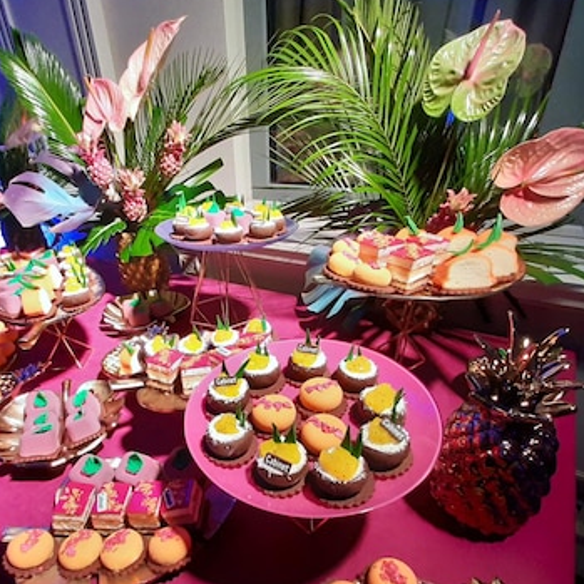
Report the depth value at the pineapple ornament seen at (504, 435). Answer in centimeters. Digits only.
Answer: 60.4
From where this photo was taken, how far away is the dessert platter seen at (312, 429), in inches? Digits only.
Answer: 24.7
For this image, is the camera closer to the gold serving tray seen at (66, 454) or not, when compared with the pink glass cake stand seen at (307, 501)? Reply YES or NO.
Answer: NO
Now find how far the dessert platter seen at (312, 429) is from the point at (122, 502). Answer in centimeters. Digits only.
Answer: 26.3
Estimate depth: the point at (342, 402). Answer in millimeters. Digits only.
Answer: 694
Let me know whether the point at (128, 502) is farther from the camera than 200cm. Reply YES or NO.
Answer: NO
